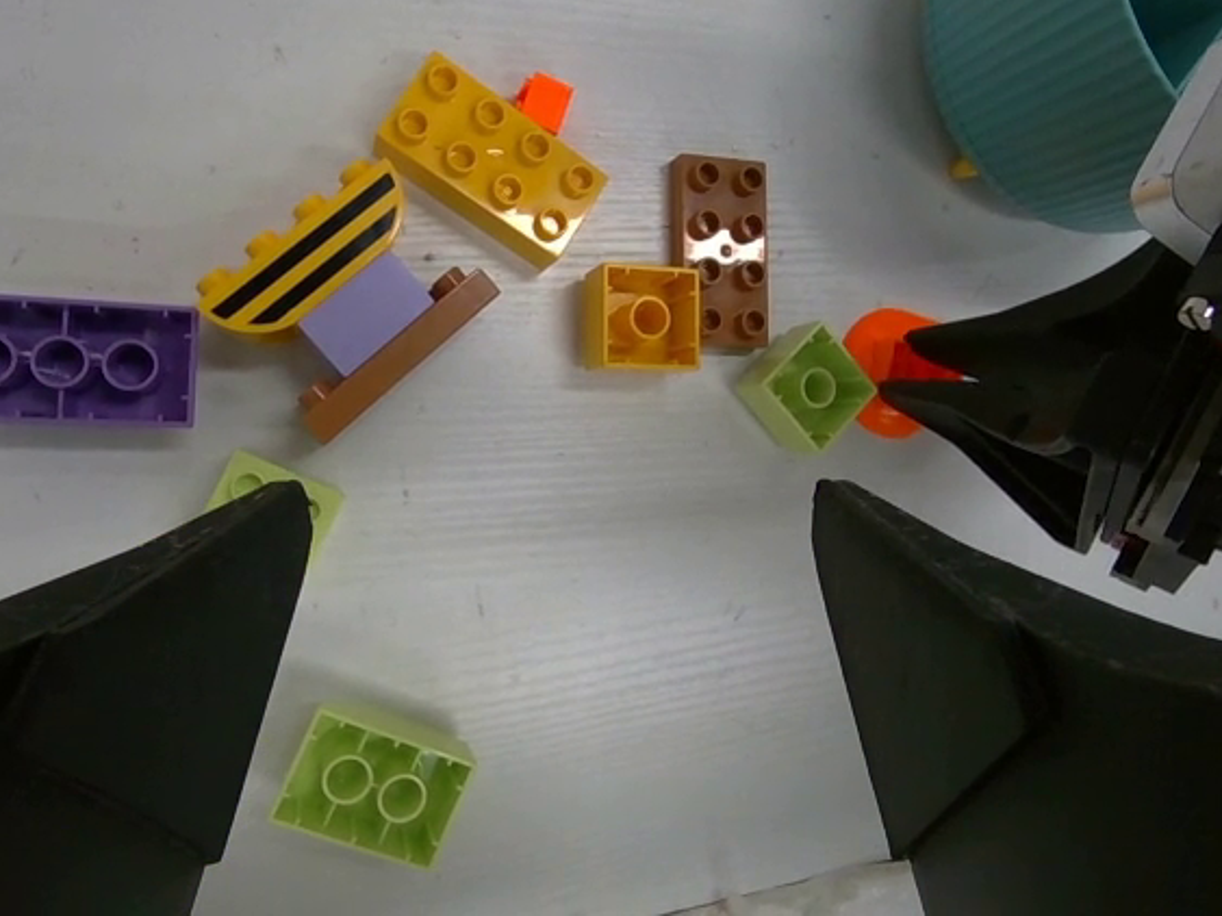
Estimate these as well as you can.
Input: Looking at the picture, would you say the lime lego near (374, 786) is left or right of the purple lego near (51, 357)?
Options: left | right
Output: right
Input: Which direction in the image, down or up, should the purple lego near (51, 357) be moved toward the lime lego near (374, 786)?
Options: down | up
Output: down
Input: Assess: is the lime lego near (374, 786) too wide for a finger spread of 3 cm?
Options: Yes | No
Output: Yes
